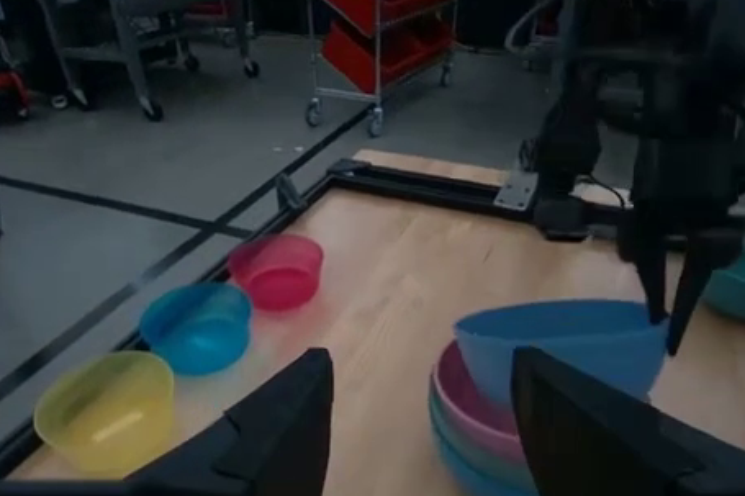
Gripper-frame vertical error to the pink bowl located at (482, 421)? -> 0.183 meters down
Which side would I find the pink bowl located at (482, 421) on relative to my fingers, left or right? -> right
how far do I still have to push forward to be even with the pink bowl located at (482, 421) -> 0.249 meters
